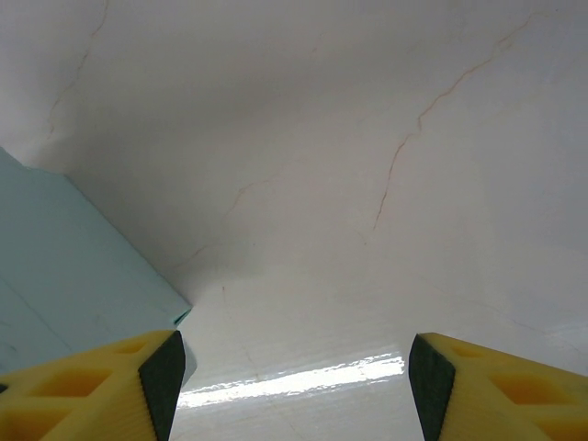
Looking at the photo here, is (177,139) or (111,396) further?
(177,139)

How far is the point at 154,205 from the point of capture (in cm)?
28.1

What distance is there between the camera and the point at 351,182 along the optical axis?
0.265m

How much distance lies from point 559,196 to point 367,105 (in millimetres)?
149

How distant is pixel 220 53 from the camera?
271 mm

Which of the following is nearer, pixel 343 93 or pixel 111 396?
pixel 111 396

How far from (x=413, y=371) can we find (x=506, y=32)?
26.1 cm

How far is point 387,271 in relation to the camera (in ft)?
0.867

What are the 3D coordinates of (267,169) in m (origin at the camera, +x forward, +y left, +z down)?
(0.271, 0.018, -0.038)

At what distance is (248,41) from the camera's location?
269 mm

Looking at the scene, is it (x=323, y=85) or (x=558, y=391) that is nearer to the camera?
(x=558, y=391)

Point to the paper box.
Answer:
[64, 266]

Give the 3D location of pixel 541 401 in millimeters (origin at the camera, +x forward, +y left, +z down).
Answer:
(65, -46, 33)

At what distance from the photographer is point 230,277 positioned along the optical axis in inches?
10.89

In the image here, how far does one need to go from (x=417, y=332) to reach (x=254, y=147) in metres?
0.182

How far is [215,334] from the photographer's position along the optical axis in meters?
0.279

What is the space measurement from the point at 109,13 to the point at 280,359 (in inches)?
11.80

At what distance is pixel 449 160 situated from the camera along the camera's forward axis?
25.7 cm
